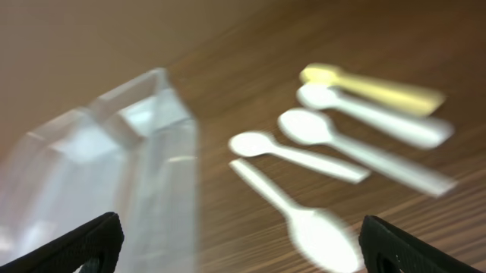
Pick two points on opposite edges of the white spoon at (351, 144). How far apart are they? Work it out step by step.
Real span ≈ 18.3 cm
Endpoints: (280, 116), (454, 185)
Apparent span = √((454 - 280)² + (185 - 116)²) = 187 px
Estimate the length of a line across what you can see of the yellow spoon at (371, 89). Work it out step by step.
Real span ≈ 17.0 cm
Endpoints: (301, 72), (439, 106)
Apparent span = √((439 - 301)² + (106 - 72)²) = 142 px
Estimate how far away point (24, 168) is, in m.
0.37
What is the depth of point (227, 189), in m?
0.28
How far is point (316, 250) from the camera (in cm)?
20.1
